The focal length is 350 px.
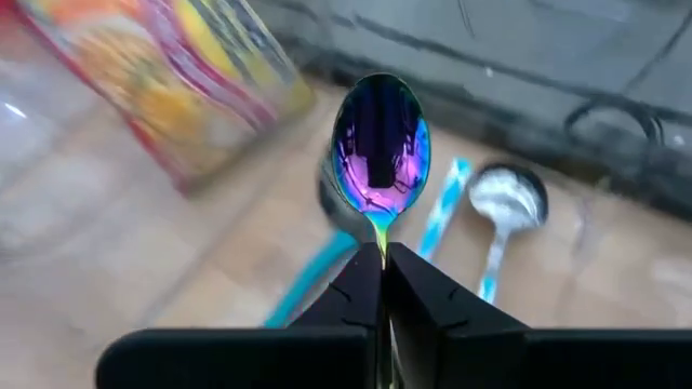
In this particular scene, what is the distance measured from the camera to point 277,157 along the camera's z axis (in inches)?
9.48

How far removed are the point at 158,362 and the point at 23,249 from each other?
269 millimetres

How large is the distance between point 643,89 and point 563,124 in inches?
1.69

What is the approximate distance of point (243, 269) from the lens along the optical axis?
7.87 inches

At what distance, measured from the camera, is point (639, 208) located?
191 millimetres

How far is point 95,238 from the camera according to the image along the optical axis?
0.730 feet

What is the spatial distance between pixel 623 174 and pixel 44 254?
13.85 inches

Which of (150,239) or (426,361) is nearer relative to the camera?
(426,361)

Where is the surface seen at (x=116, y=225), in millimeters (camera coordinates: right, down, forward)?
(-151, 19, 226)

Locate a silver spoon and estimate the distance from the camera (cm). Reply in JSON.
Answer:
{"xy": [505, 200], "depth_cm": 19.2}

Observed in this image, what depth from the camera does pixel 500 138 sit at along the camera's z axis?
21.9 centimetres

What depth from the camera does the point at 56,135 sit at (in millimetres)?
279

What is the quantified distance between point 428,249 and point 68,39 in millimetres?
217

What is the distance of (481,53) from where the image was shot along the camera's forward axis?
0.724ft

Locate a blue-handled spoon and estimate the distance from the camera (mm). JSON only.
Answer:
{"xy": [442, 220], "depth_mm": 189}

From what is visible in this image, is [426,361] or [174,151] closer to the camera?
[426,361]

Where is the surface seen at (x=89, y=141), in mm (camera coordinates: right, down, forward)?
(-202, -43, 270)

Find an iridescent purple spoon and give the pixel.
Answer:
[381,141]

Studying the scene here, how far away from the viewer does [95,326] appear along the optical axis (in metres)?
0.192

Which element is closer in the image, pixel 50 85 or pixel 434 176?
pixel 434 176
